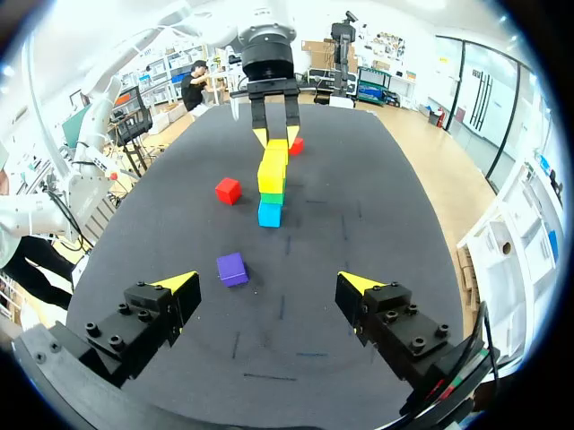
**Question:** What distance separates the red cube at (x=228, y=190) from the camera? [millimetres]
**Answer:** 298 mm

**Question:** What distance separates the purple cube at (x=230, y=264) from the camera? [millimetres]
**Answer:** 212 mm

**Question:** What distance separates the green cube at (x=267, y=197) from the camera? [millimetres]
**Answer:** 259 mm

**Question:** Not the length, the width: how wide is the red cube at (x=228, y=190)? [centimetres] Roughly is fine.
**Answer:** 4 cm

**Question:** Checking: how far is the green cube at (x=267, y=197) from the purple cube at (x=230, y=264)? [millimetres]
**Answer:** 103 mm

